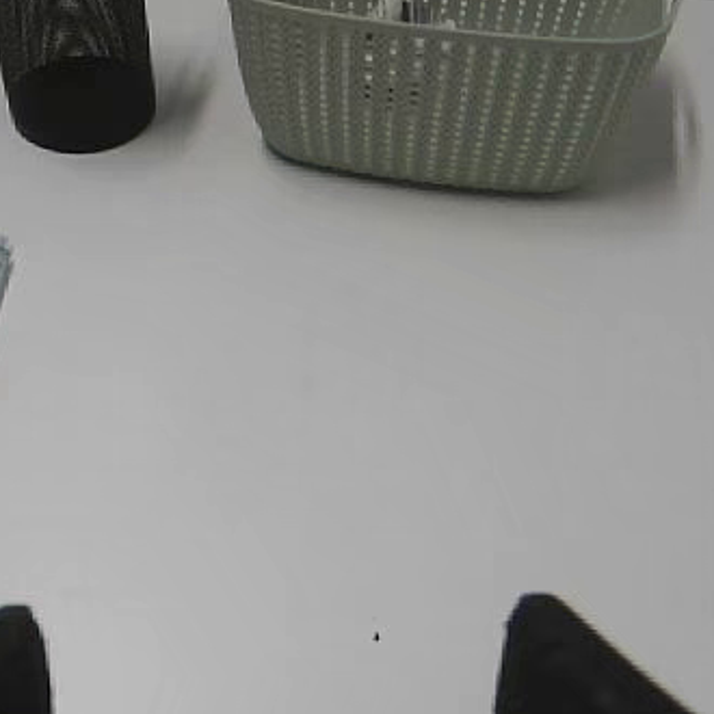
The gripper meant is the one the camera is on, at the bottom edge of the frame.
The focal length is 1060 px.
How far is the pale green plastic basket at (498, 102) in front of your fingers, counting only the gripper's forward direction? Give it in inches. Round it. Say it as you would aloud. Fifteen inches
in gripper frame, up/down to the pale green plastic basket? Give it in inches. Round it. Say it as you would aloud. Up one inch
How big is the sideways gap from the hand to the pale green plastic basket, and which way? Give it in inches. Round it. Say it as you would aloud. Right four inches
